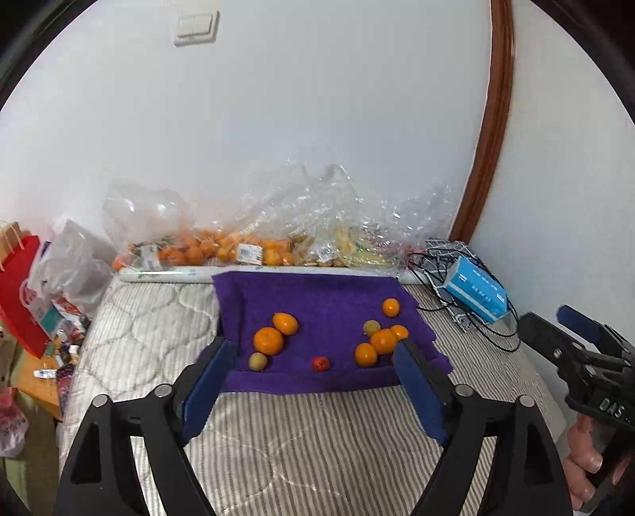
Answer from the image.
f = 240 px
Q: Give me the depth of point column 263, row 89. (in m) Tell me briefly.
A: The camera sees point column 263, row 89 at a depth of 0.378 meters.
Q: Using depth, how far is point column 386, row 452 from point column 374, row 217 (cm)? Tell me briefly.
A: The distance separating point column 386, row 452 and point column 374, row 217 is roughly 45.9 centimeters.
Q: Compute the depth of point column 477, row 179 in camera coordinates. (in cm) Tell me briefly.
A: The z-distance from the camera to point column 477, row 179 is 58.1 centimeters.
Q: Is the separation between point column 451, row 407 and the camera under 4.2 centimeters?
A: no
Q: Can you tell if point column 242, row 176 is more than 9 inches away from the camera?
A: yes
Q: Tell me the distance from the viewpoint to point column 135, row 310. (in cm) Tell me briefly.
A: From the viewpoint of this photo, point column 135, row 310 is 35.5 centimeters away.
